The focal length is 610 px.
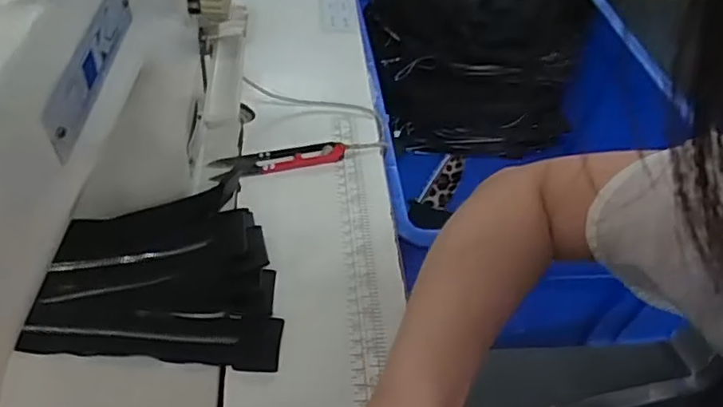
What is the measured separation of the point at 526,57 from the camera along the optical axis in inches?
31.82

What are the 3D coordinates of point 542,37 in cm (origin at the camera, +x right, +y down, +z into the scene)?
(23.6, -21.6, 80.0)

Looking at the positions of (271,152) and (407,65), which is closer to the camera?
(271,152)

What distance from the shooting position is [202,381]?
340 mm

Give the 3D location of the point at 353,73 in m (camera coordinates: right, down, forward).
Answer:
(-0.009, -0.144, 0.674)

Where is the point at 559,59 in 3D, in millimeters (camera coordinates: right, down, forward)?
(267, -195, 828)

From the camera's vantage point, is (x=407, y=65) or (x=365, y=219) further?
(x=407, y=65)

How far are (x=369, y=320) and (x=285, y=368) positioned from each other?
0.200 ft

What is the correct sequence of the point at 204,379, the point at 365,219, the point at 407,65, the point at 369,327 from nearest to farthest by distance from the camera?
the point at 204,379, the point at 369,327, the point at 365,219, the point at 407,65

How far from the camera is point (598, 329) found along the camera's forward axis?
659 mm

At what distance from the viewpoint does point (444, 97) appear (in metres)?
0.823

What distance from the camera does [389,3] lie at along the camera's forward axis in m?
0.787

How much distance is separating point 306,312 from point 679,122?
699mm

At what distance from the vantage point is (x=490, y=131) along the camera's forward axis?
865 mm

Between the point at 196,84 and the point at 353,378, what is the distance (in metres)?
0.287

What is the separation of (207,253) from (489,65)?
541 millimetres

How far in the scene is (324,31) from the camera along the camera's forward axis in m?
0.634

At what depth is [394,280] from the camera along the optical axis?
1.324 feet

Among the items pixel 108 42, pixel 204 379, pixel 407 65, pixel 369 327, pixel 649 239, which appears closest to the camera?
pixel 108 42

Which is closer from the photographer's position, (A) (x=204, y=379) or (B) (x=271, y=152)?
(A) (x=204, y=379)

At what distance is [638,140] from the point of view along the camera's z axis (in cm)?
86.2

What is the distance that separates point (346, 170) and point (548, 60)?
466 mm

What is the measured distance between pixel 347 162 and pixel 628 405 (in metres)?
0.853
